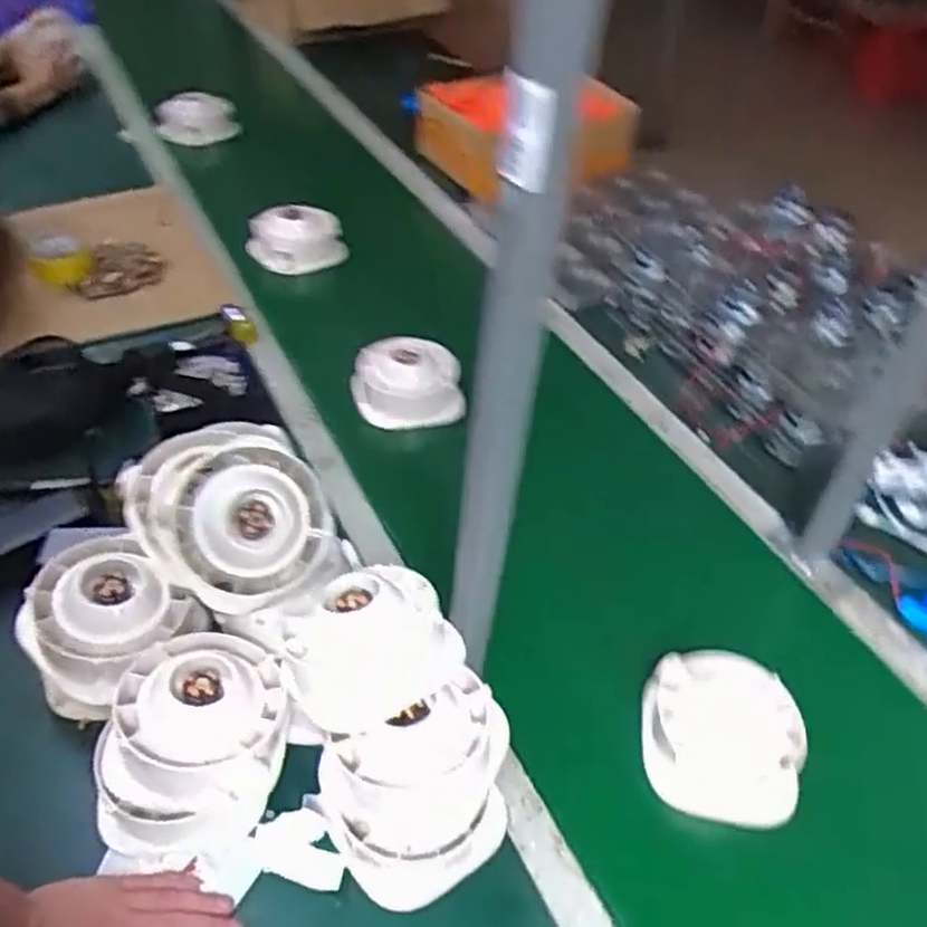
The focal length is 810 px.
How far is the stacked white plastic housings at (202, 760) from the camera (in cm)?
67.1
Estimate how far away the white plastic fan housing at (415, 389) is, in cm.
108.9
